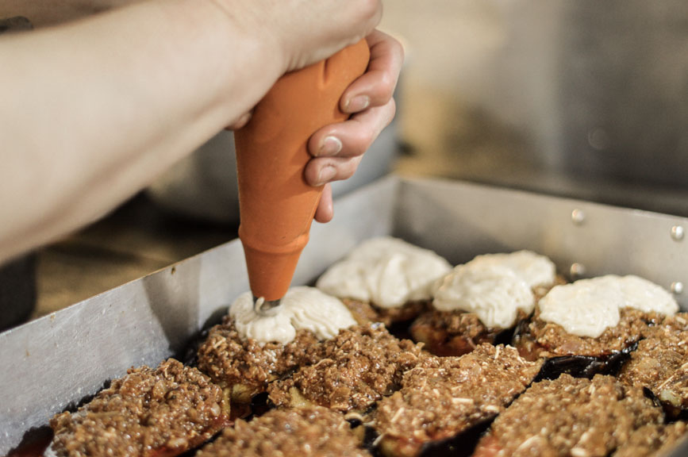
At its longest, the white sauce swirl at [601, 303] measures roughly 65 mm.
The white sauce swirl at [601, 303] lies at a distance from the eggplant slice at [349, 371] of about 133 mm.
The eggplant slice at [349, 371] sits 421 mm from the camera.
